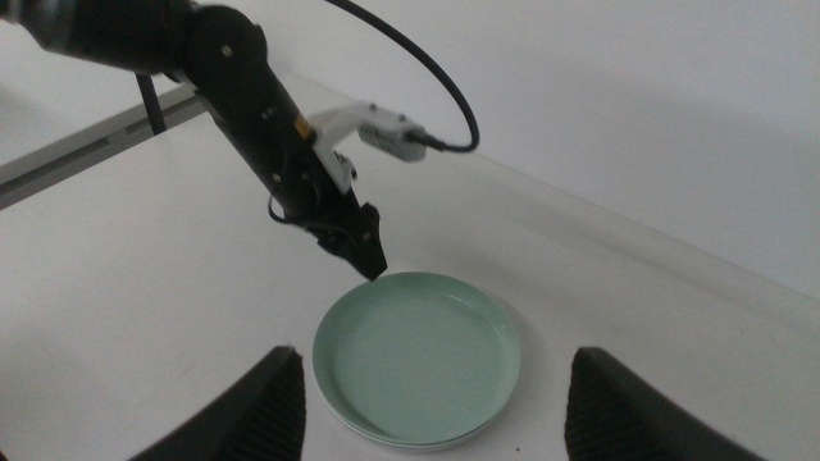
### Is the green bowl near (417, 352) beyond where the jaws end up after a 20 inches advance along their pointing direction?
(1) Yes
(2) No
(2) No

